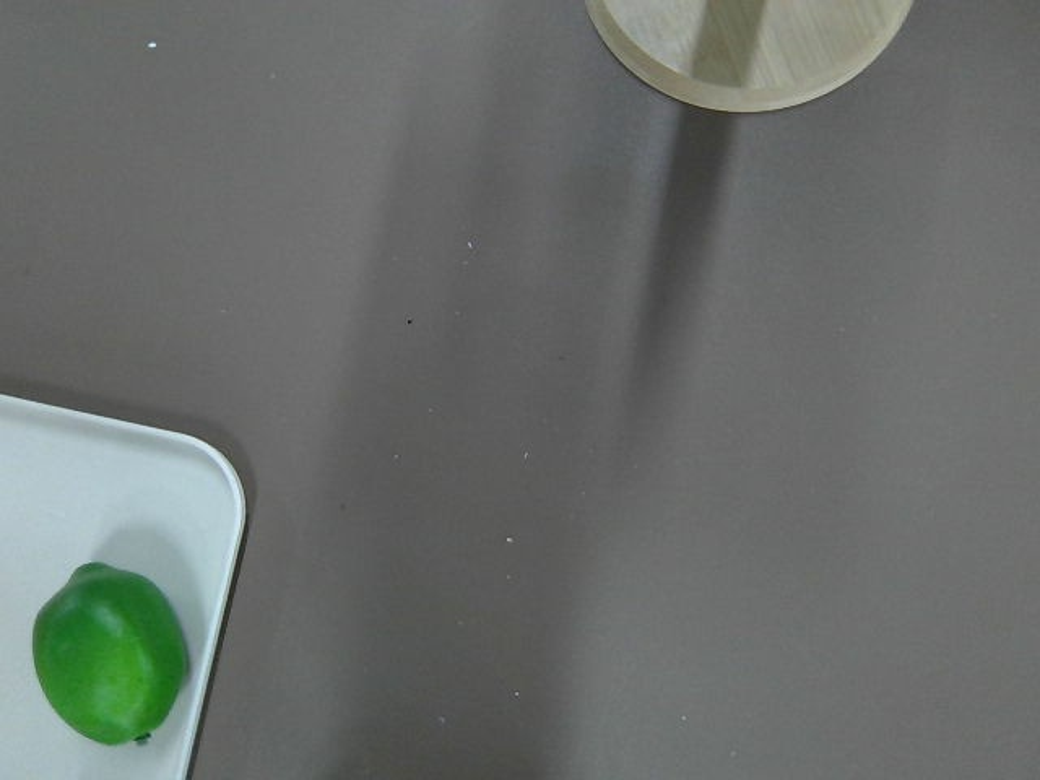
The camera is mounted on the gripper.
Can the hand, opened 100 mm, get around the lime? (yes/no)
Yes.

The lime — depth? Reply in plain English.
In camera coordinates, the lime has a depth of 289 mm.

